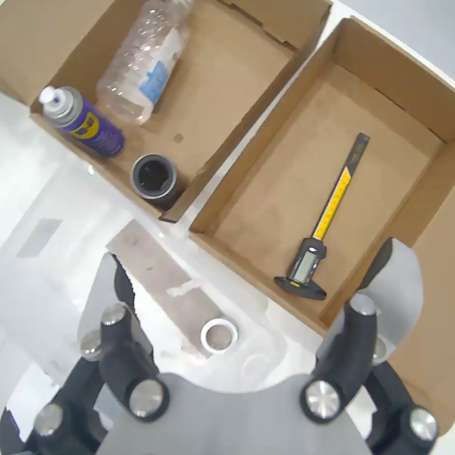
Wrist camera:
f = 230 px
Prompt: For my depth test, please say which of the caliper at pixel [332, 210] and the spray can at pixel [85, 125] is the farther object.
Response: The caliper is the farther one.

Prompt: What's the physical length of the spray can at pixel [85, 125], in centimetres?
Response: It's about 10.5 centimetres long.

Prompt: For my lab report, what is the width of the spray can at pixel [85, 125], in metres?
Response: Looks like 0.041 metres.

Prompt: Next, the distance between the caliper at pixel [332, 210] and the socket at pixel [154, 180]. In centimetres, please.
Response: The distance is about 22.7 centimetres.

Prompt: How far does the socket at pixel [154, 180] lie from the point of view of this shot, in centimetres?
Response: It's roughly 26.3 centimetres from the lens.

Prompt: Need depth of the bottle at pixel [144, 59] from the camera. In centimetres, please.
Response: The camera is 26.1 centimetres from the bottle at pixel [144, 59].

